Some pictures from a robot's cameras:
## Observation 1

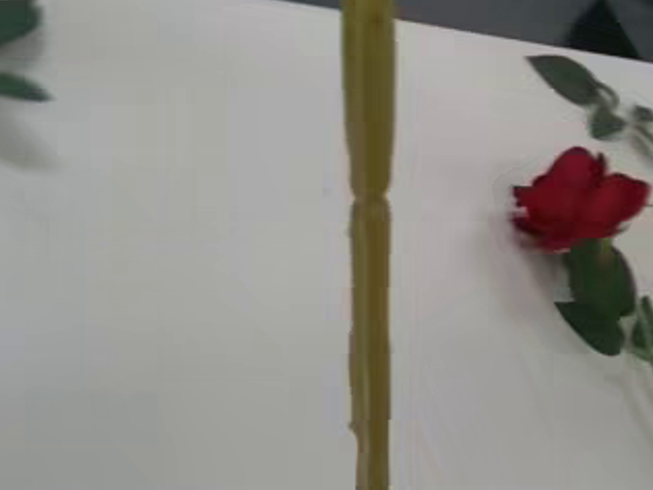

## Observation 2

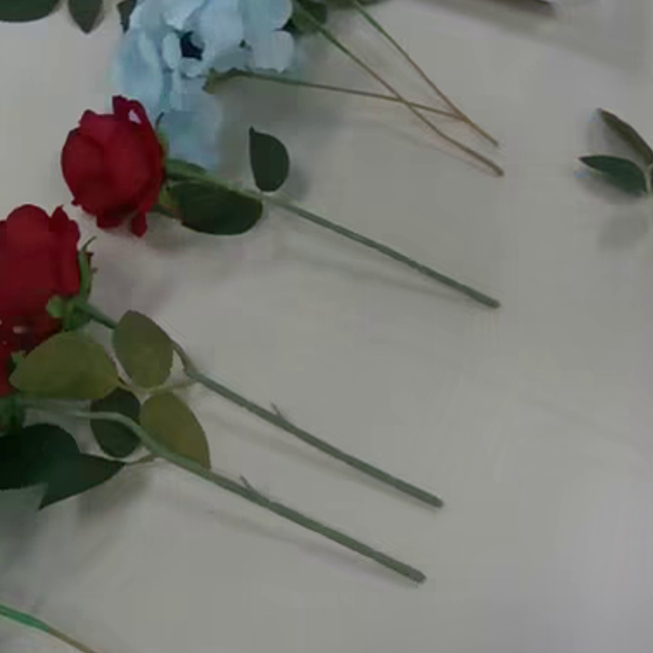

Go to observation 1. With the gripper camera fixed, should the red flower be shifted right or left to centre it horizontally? left
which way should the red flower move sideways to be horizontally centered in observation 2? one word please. right
